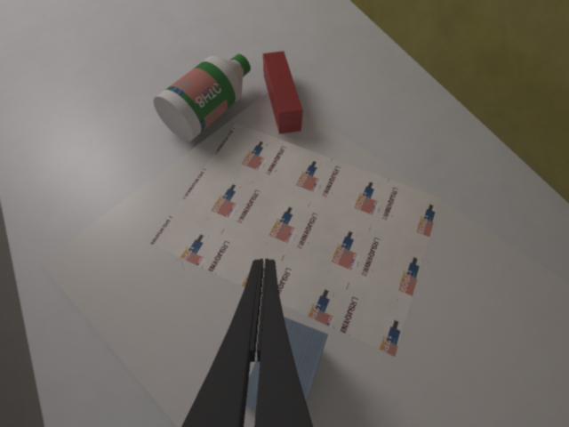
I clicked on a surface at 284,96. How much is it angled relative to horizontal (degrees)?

about 0°

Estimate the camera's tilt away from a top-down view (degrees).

about 30°

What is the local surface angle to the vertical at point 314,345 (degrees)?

about 90°

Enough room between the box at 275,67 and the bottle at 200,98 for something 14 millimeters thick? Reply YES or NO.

YES

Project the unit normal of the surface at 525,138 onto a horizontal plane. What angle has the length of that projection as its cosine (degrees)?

about 0°

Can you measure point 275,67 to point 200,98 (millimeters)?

about 128 millimeters

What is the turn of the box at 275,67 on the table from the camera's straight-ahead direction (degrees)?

about 14°

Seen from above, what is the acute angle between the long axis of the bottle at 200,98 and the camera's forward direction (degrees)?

about 35°

